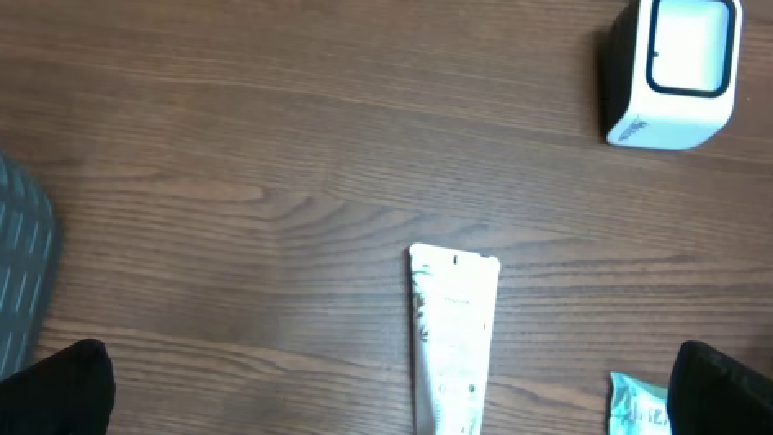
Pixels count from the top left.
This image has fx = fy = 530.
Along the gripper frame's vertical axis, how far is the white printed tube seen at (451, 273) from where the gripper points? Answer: For the arm to point straight at the white printed tube seen at (451, 273), its up/down shift in the gripper's frame is 0.176 m down.
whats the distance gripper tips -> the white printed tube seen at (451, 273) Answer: The distance from the fingertips to the white printed tube seen at (451, 273) is 0.330 m.
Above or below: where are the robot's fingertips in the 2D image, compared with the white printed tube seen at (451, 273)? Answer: The robot's fingertips appear below the white printed tube seen at (451, 273) in the 2D image.
